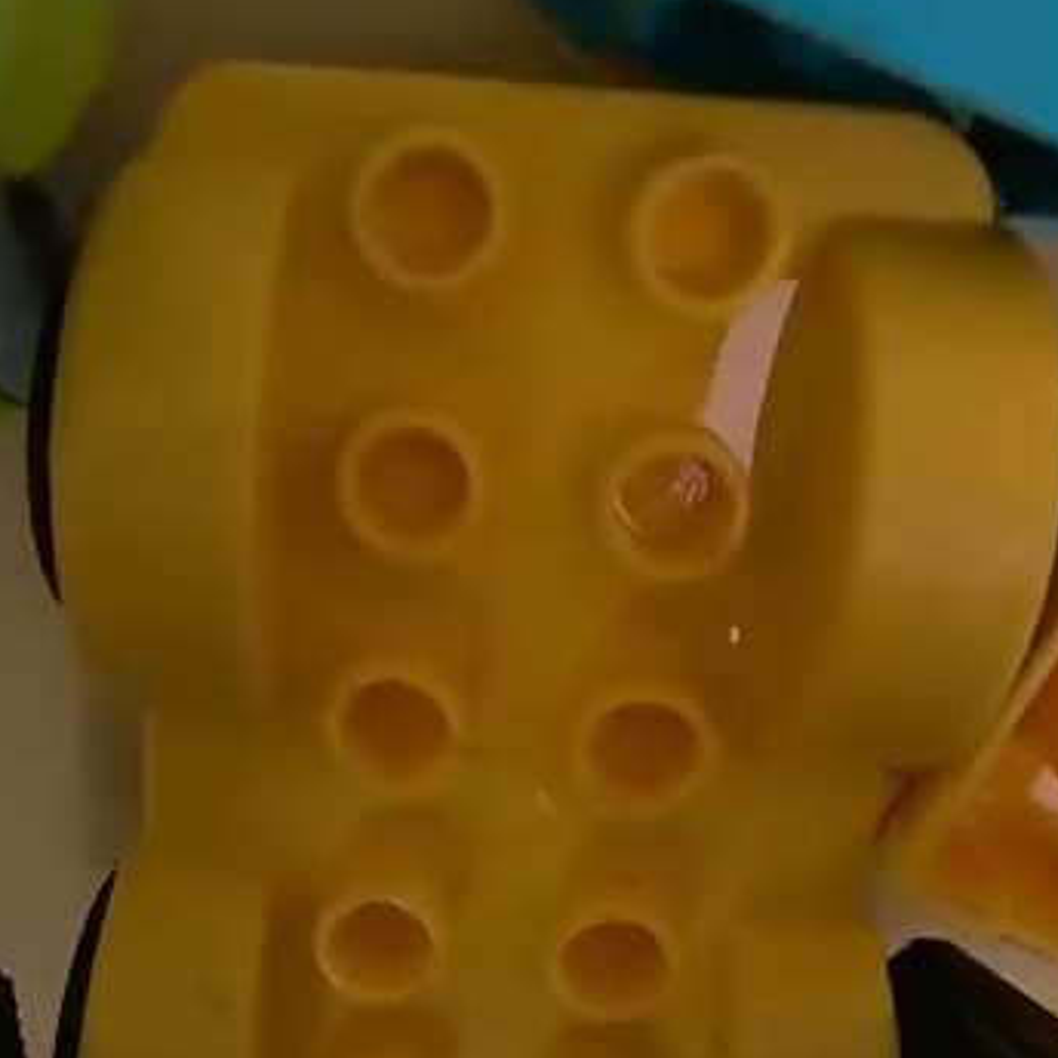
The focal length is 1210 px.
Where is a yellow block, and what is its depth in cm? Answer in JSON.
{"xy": [493, 973], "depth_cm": 8.0}
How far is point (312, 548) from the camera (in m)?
0.072
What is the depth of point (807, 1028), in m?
0.075
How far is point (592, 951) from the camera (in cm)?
7.9
